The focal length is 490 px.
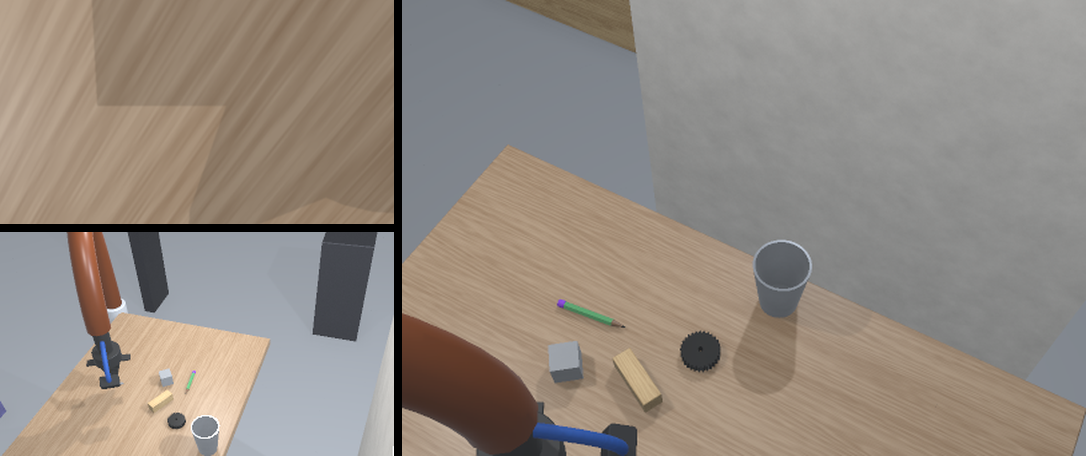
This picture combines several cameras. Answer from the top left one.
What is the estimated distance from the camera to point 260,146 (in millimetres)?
123

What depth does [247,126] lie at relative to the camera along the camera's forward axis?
120 mm

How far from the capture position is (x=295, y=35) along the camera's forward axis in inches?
4.44

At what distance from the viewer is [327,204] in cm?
13.2

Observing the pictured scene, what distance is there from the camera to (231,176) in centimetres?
12.6

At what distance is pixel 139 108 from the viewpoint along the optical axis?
116mm
